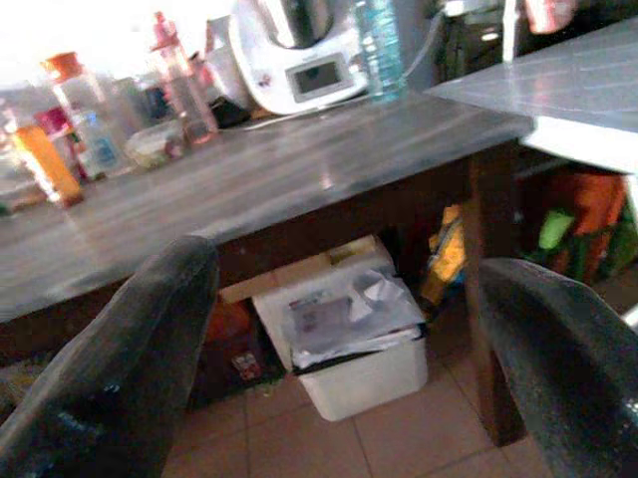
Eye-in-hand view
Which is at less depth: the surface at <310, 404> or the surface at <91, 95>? surface at <91, 95>
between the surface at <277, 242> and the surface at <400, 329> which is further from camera surface at <400, 329>
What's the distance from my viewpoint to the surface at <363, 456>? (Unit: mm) 940
